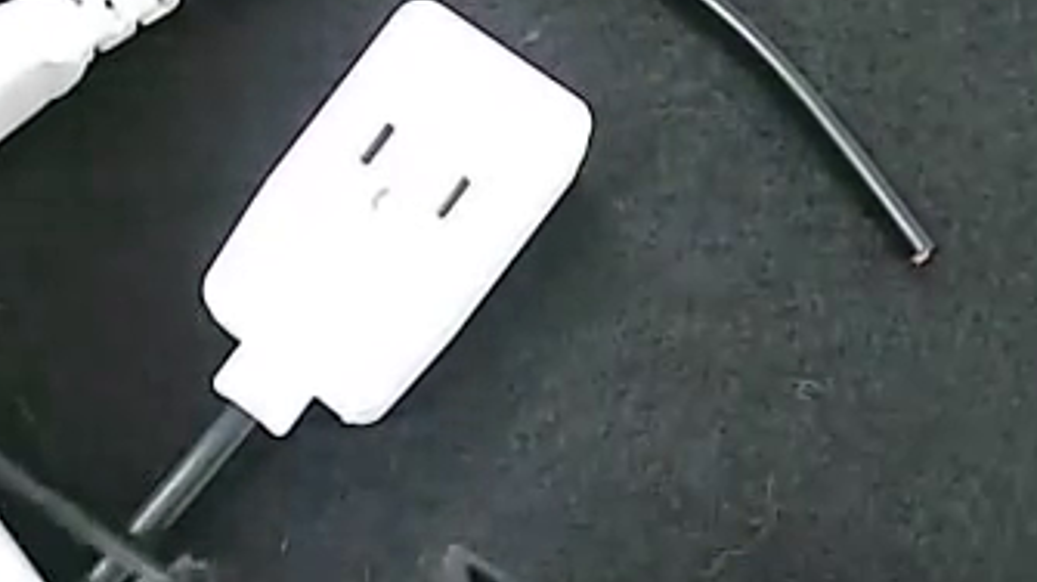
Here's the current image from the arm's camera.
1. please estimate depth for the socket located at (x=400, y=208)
17.4 cm.
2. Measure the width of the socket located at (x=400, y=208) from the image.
3.1 cm.
